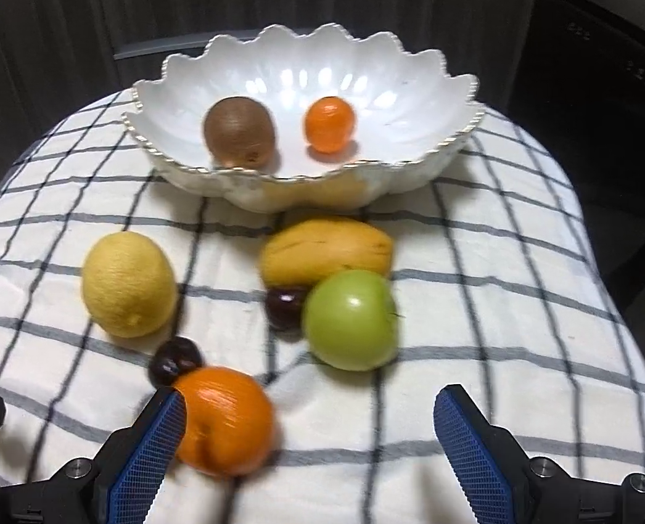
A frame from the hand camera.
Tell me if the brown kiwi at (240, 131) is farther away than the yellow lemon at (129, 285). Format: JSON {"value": true}
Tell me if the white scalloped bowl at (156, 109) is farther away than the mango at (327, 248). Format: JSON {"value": true}
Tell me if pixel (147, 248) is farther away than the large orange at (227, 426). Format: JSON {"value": true}
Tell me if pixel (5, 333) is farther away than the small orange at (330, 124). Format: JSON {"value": false}
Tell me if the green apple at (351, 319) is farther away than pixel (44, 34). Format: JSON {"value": false}
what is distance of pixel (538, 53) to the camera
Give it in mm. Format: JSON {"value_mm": 628}
